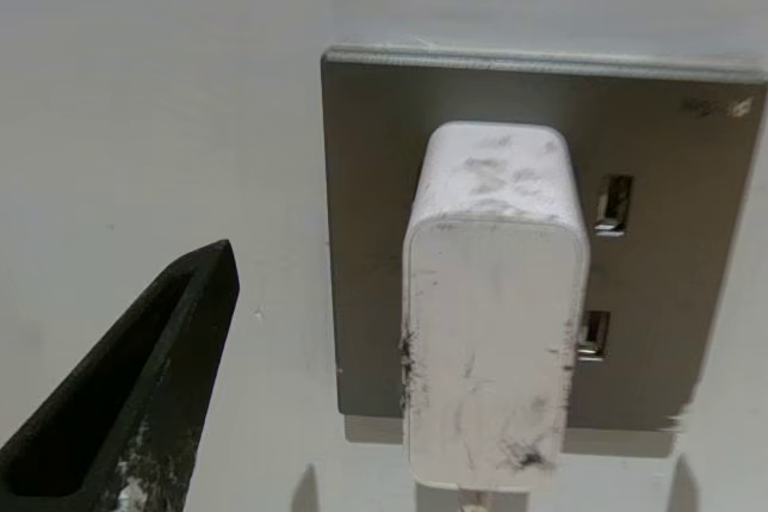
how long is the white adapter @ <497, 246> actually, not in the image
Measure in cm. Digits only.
7.3

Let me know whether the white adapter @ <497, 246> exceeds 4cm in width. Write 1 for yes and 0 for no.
0

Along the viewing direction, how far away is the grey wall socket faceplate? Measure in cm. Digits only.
16.1

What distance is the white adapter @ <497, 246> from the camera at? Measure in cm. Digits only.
12.7

